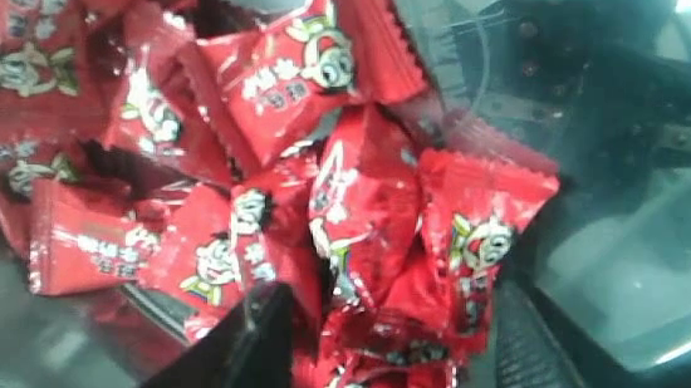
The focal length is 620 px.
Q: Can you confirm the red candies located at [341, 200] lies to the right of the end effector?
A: No.
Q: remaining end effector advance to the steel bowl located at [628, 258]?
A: 1.3 cm.
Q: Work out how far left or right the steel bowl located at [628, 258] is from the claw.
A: Right by 4.8 cm.
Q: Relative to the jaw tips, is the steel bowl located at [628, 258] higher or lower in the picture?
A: Higher.
